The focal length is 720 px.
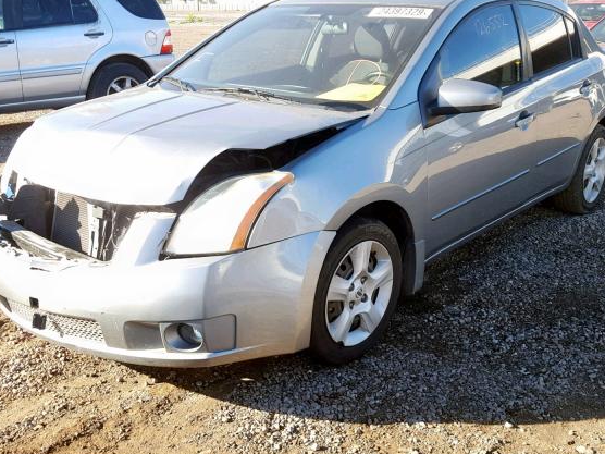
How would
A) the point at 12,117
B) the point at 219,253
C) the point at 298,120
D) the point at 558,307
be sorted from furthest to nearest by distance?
the point at 12,117 → the point at 558,307 → the point at 298,120 → the point at 219,253

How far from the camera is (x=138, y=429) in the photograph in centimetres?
289

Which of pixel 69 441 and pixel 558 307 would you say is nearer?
pixel 69 441

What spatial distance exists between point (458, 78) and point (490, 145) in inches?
19.8

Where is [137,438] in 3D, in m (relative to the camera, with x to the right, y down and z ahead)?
(-0.64, 0.82, 2.83)

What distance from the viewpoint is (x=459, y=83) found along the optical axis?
357 centimetres

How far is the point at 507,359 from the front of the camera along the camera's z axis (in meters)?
3.44

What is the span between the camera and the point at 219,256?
2.74 metres

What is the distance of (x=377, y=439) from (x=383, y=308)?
755 millimetres

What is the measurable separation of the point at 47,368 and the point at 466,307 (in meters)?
2.17

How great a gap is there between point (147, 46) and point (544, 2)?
5.54m

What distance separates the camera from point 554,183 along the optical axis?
198 inches

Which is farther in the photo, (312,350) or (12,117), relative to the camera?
(12,117)

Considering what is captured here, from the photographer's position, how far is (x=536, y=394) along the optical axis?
3.16m

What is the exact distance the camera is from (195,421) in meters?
2.94

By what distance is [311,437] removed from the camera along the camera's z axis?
2841mm

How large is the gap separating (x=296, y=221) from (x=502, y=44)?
2.12 m

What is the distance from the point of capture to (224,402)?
307 cm

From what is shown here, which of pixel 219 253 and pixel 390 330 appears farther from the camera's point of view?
pixel 390 330

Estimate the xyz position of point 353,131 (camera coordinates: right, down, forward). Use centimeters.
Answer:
(23, -43, 325)

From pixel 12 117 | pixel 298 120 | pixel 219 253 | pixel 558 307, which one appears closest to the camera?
pixel 219 253

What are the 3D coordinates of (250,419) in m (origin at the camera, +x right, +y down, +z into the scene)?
(-0.21, 0.78, 2.95)

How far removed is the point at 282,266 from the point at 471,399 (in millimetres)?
1028
